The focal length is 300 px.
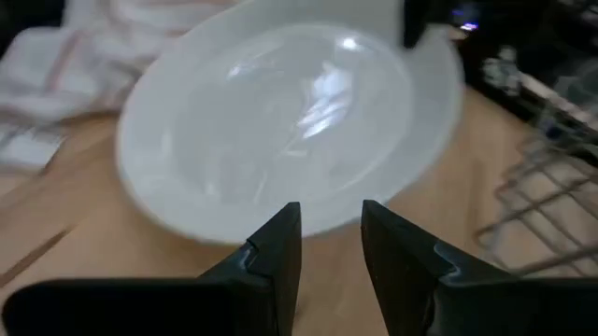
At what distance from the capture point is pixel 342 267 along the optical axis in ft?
0.758

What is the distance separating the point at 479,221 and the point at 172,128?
311 mm

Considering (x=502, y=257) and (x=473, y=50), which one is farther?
(x=473, y=50)

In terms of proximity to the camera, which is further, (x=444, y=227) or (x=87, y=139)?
(x=444, y=227)

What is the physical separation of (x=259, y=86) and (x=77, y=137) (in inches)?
5.30

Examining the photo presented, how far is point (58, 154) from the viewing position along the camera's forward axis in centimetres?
20.2

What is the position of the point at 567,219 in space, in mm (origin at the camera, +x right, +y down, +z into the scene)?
(344, 67, 383)

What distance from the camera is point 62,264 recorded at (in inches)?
6.63

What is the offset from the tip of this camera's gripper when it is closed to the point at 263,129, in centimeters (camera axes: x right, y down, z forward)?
(-3.3, -4.3, 8.9)

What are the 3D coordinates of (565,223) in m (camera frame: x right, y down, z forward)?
(0.336, 0.071, 0.377)

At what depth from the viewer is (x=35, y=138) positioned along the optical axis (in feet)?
0.658

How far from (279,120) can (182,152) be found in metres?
0.065

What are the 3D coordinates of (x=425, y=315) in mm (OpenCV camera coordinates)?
(27, 31, 63)

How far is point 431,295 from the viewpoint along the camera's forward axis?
2.39 inches

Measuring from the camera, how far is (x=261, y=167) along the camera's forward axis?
185 millimetres

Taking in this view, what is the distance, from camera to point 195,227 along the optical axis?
156 millimetres

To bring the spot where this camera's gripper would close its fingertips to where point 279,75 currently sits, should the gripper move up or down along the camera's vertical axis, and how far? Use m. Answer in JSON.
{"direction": "up", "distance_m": 0.084}

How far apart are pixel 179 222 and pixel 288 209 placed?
0.086 m

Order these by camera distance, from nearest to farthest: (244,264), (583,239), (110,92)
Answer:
(244,264) < (110,92) < (583,239)

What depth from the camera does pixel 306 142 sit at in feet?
0.625

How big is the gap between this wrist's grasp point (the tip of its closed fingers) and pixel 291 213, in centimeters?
2.1

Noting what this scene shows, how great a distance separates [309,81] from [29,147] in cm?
19.0

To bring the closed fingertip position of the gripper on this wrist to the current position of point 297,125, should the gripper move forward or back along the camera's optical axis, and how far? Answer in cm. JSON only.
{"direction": "forward", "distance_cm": 8.8}

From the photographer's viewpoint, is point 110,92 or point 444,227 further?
point 444,227

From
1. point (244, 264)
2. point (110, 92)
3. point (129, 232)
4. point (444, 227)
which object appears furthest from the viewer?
point (444, 227)

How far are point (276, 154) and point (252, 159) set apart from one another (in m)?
0.015

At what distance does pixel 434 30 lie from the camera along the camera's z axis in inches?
8.15
